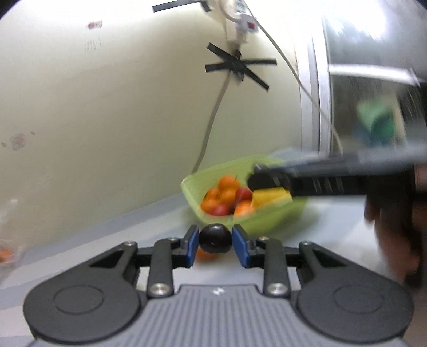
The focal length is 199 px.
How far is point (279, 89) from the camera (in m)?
0.52
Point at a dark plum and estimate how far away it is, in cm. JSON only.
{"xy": [214, 238], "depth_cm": 13.9}
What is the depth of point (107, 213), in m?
0.36
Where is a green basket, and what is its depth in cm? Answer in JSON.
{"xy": [196, 187], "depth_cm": 35.8}
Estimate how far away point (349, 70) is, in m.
0.43
